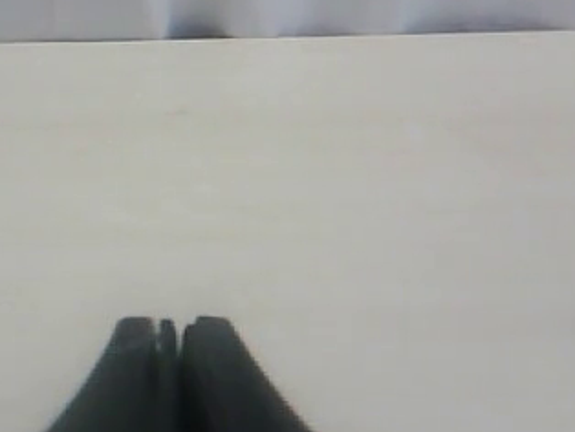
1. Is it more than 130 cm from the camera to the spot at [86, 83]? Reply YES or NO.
NO.
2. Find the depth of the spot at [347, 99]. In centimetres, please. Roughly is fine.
It's roughly 62 cm from the lens.
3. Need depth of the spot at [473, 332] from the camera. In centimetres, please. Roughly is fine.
Roughly 44 cm from the viewpoint.
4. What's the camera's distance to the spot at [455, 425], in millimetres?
Estimated at 388 mm.
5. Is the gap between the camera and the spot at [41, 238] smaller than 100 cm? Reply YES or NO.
YES.
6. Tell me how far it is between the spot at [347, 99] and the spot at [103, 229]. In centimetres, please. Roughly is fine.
Close to 22 cm.
